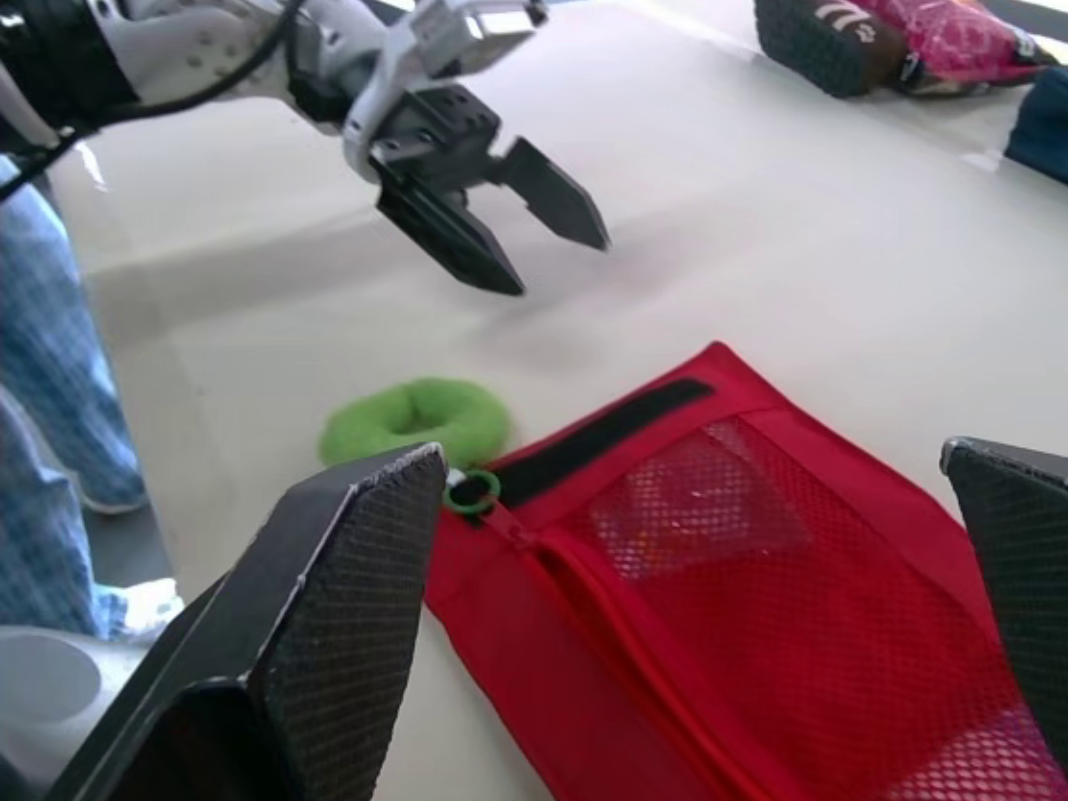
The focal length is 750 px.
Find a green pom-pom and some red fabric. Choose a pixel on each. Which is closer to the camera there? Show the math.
Green pom-pom: pixel (458, 415), depth ~ 31.3 cm
Red fabric: pixel (727, 632), depth ~ 24.5 cm
Depths: 24.5 < 31.3
Closer to the camera: red fabric
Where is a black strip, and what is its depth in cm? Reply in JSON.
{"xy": [531, 475], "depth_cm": 30.2}
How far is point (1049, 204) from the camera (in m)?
0.493
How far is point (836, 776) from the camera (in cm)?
21.2
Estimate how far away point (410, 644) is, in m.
0.088
